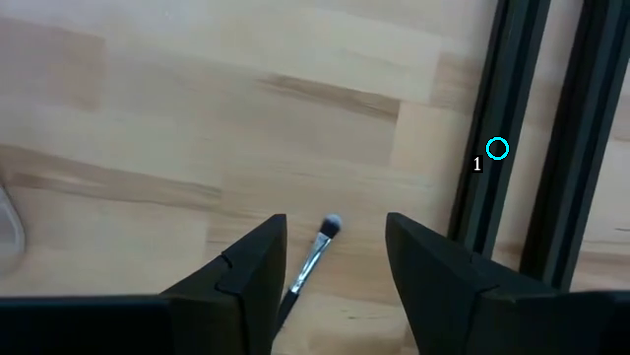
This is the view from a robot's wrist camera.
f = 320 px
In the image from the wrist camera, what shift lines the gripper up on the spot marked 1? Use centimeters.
10.0 right, 0.3 up
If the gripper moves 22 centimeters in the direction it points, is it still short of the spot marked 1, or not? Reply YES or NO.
NO
